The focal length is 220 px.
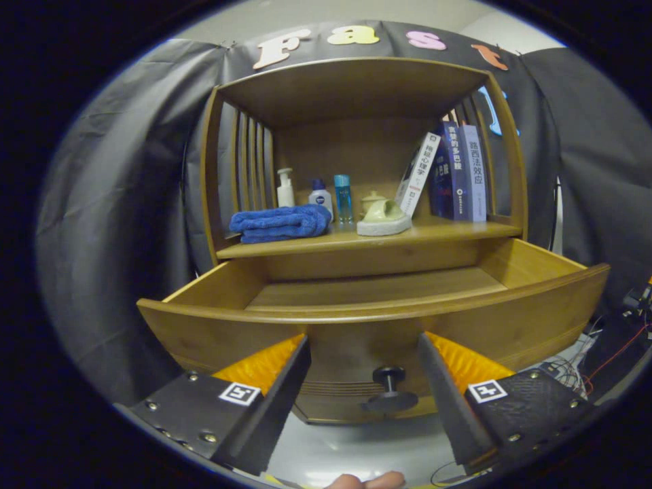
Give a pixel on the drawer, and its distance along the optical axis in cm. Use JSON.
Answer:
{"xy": [375, 319], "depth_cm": 13.5}

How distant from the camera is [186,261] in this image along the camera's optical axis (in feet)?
2.213

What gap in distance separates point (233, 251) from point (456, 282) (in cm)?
42.0

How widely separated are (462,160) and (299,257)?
0.436 meters

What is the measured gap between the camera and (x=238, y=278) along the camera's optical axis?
38.9cm

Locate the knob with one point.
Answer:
(390,389)

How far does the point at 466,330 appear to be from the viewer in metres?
0.126

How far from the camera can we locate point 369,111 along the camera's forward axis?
0.530 metres

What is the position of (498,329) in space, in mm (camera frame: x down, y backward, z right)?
(76, -121, 130)

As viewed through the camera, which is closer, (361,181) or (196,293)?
(196,293)

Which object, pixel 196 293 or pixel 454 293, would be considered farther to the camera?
pixel 454 293

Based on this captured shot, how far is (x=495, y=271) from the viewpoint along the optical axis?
345 millimetres

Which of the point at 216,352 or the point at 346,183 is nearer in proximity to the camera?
the point at 216,352

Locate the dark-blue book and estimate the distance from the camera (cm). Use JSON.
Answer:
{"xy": [455, 169], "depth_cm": 40.2}

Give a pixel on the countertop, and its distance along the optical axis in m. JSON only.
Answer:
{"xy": [458, 232], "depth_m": 0.306}

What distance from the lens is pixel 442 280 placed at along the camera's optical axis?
1.290 ft

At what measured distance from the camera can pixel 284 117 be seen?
539 millimetres

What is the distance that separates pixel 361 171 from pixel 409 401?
651mm

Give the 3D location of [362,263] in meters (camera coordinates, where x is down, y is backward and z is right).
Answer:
(0.045, -0.458, 0.075)

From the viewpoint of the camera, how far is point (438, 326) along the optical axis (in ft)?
0.421

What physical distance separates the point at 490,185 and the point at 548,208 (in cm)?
69.0
